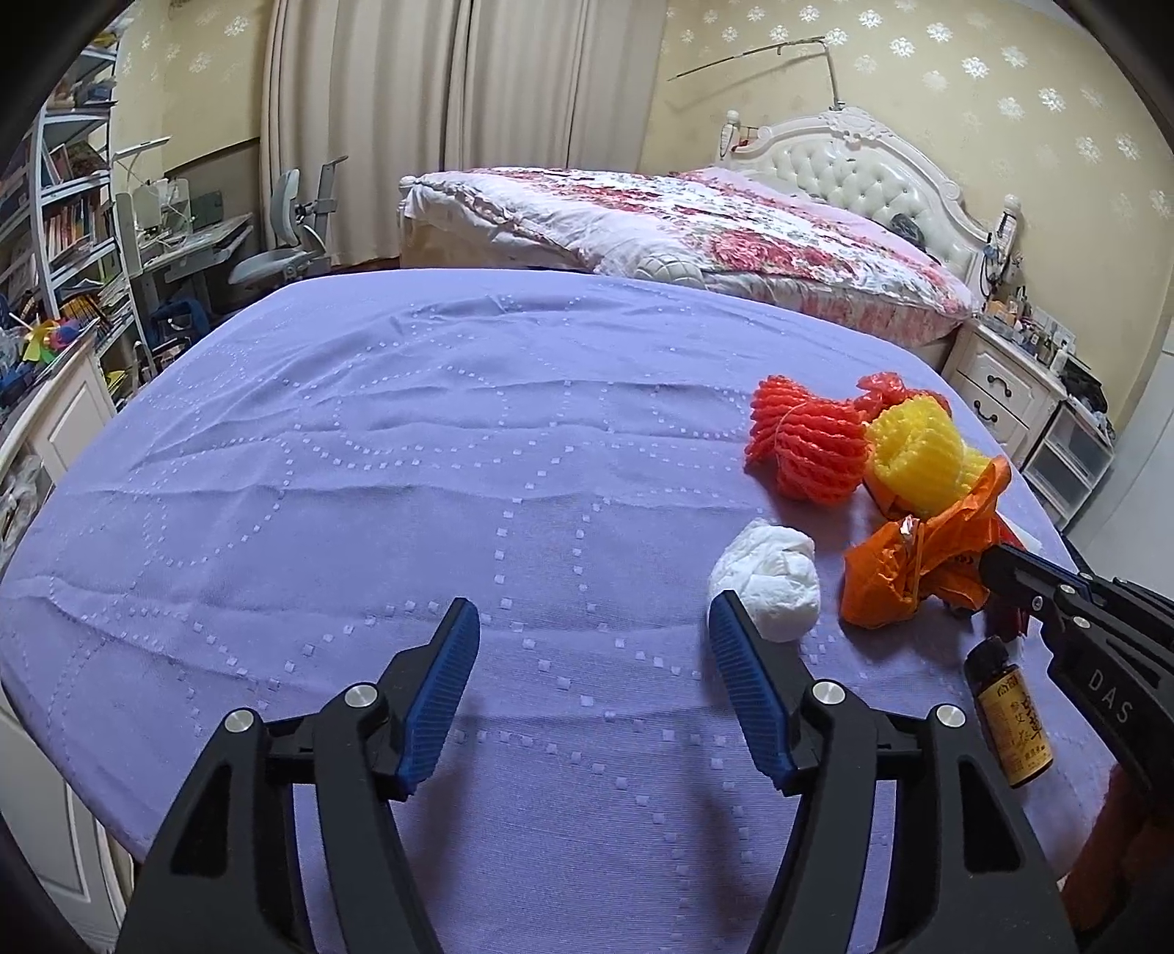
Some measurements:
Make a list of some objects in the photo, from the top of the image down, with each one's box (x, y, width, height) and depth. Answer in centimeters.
bed: [400, 107, 587, 242], 152.4 cm
gray office chair: [228, 156, 120, 130], 139.8 cm
bed: [0, 269, 1110, 685], 17.2 cm
yellow foam fruit net: [867, 396, 122, 122], 16.6 cm
orange plastic wrapper: [840, 456, 172, 172], 14.0 cm
white crumpled tissue: [708, 518, 112, 124], 13.1 cm

